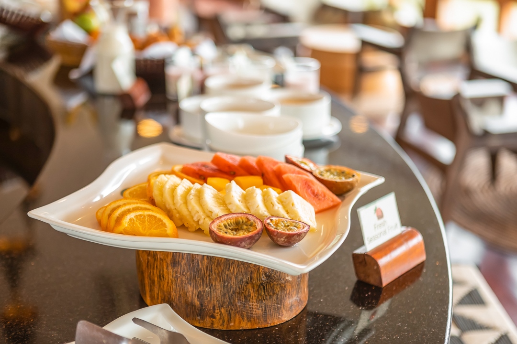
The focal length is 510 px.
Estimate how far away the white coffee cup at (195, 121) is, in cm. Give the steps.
Edge pixels: (203, 95), (198, 141)
Actual span ≈ 12.3 cm
Span in pixels = √((203 − 198)² + (141 − 95)²) = 46 px
Depth = focal length × actual span / span in pixels = 510 × 12.3 / 46 = 136.4 cm
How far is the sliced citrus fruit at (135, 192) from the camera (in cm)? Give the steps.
Edge pixels: (122, 192), (147, 192)
Actual span ≈ 4.0 cm
Span in pixels = 147 − 122 = 25 px
Depth = focal length × actual span / span in pixels = 510 × 4.0 / 25 = 81.6 cm
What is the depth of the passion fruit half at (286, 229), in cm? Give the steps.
Edge pixels: (264, 221), (309, 230)
Actual span ≈ 6.2 cm
Span in pixels = √((309 − 264)² + (230 − 221)²) = 46 px
Depth = focal length × actual span / span in pixels = 510 × 6.2 / 46 = 68.7 cm
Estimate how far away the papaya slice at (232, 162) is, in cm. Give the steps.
Edge pixels: (211, 161), (249, 174)
Actual span ≈ 6.9 cm
Span in pixels = √((249 − 211)² + (174 − 161)²) = 40 px
Depth = focal length × actual span / span in pixels = 510 × 6.9 / 40 = 88.0 cm
